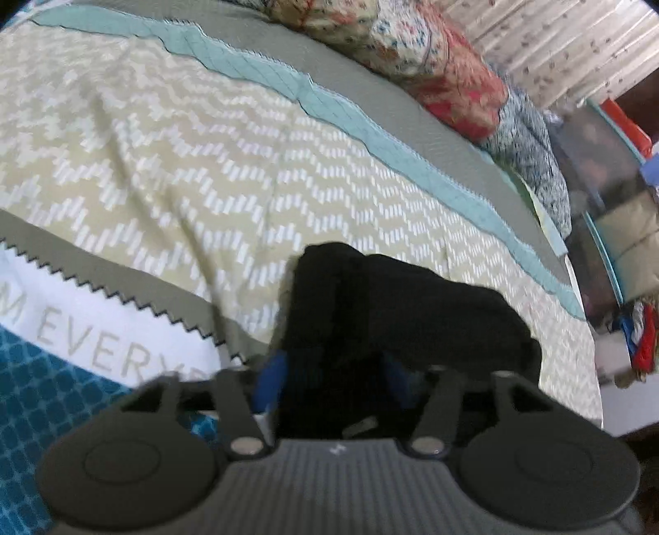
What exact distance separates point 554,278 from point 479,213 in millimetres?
323

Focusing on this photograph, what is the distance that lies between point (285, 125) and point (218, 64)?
118mm

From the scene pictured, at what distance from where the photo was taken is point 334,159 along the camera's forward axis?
11.26 inches

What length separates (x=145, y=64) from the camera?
192mm

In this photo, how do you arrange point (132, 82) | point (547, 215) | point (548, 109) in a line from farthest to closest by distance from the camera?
1. point (548, 109)
2. point (547, 215)
3. point (132, 82)

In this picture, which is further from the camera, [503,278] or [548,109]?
[548,109]

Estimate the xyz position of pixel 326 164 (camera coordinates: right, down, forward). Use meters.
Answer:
(-0.009, -0.111, 0.274)

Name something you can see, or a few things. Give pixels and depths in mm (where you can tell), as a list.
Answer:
- patterned bedspread (165, 165): 164 mm
- black pants (396, 313)

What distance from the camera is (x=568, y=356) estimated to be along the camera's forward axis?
1.480 ft

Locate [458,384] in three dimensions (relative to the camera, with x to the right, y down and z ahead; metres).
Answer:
(0.036, 0.030, 0.082)

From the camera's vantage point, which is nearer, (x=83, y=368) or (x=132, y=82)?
(x=83, y=368)

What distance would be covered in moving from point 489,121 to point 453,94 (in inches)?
4.73

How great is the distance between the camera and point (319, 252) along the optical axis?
181mm

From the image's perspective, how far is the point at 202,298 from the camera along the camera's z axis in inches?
5.97

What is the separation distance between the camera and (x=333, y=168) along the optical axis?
27.9cm

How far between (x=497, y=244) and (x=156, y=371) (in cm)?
46.6

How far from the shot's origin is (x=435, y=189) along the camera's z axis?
0.394 meters

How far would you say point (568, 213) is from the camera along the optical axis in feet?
2.445
